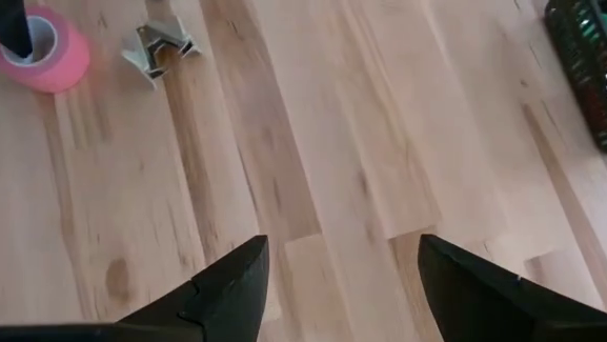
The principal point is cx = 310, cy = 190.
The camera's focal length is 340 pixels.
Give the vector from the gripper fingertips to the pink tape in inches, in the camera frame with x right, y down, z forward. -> [-8.3, -4.2, 5.7]
